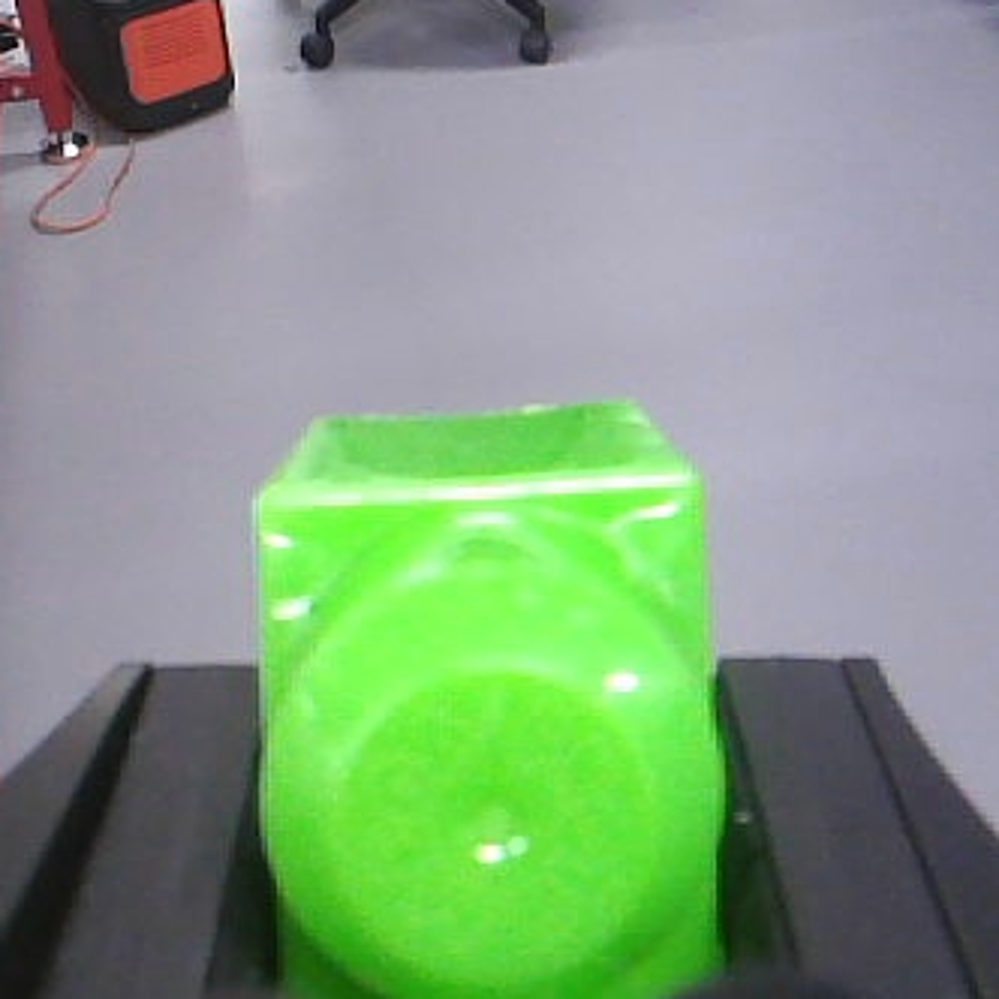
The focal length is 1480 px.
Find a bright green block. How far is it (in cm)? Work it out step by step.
Position in the image: (494, 777)
Endpoints: (263, 782), (720, 755)
Span in the image = √((720 − 263)² + (782 − 755)²) = 458 px
Actual span ≈ 2.8 cm
Distance = focal length × actual span / span in the image = 1480 × 2.8 / 458 = 9.0 cm
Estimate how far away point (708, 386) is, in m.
1.851
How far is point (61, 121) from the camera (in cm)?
228.2
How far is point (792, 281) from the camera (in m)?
2.020
